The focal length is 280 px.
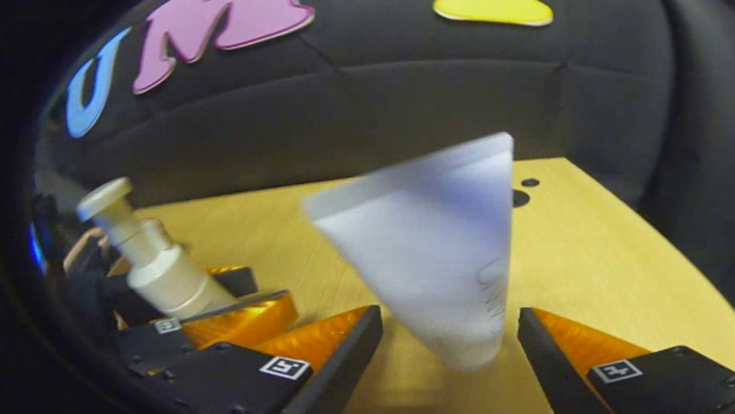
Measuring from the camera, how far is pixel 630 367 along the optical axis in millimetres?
37

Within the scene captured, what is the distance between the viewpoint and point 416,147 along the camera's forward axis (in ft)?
1.297

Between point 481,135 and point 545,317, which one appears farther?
point 481,135

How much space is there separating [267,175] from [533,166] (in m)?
0.453

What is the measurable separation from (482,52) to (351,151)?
25.0cm

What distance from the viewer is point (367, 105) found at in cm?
35.2

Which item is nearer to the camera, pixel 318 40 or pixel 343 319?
pixel 343 319

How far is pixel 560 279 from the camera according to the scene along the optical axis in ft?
0.556

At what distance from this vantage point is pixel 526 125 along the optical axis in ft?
1.105

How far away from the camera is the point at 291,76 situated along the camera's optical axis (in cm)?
31.9

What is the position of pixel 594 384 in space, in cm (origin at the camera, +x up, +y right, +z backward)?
(-6.2, 6.1, -4.0)

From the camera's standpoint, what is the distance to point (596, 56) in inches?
8.60

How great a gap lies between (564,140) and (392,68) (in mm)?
298

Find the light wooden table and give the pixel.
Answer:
[639,281]

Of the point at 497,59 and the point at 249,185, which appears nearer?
the point at 497,59

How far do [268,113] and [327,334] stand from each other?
0.365 meters

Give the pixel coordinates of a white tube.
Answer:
(435, 253)

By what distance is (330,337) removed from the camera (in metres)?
0.112

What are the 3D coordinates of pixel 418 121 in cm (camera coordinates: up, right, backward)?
(13.7, 6.5, -36.2)
